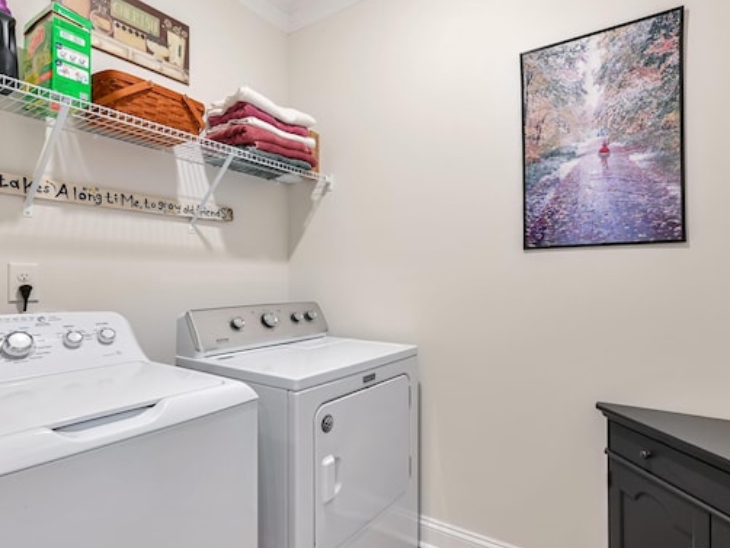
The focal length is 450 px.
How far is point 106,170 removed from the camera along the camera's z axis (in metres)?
1.63

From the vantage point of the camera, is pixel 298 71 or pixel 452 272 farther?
pixel 298 71

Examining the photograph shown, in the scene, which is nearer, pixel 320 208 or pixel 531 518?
pixel 531 518

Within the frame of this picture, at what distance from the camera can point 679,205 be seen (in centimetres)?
137

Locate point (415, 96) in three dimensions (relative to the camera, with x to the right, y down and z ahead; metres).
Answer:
(0.22, -0.77, 1.96)

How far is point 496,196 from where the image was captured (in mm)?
1735

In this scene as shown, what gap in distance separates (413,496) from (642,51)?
1816 mm

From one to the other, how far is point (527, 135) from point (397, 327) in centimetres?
94

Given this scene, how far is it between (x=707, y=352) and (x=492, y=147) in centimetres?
100

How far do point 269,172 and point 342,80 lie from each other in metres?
0.59

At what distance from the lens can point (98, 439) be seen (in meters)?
0.83

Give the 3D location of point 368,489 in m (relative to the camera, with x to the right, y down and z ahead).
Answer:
(0.01, 0.75, 1.53)

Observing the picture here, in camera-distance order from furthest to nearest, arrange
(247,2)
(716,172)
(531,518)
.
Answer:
(247,2) → (531,518) → (716,172)

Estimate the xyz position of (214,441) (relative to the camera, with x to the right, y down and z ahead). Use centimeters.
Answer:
(-35, 39, 103)

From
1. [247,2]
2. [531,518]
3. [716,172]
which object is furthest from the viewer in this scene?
[247,2]

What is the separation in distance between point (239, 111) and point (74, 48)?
23.5 inches

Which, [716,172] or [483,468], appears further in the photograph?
[483,468]

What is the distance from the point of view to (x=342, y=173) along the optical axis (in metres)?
2.18

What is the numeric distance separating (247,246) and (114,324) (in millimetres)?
859

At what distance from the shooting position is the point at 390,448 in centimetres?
164

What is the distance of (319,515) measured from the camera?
1.33 meters

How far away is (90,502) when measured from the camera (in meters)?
0.82

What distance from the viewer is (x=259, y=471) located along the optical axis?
4.39 feet
